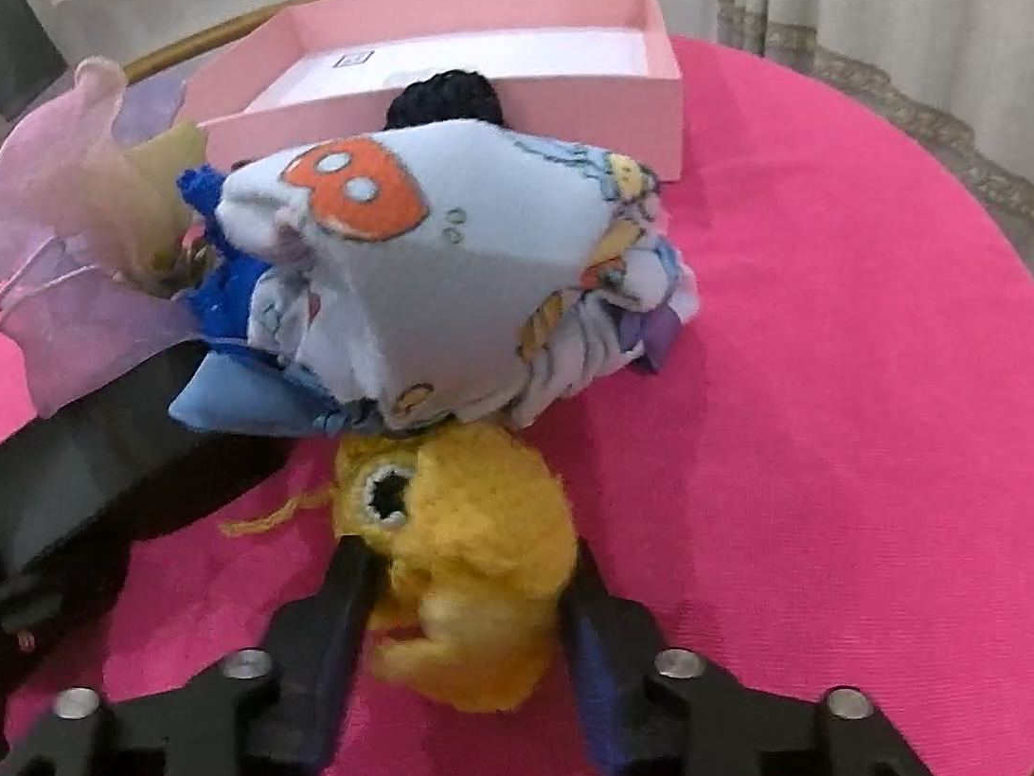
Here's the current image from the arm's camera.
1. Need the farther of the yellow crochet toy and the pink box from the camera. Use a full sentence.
Between the pink box and the yellow crochet toy, the one that lies farther from the camera is the pink box.
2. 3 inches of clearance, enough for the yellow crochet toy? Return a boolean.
True
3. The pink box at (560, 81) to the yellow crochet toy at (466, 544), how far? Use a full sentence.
distance from the pink box to the yellow crochet toy is roughly 7.0 inches
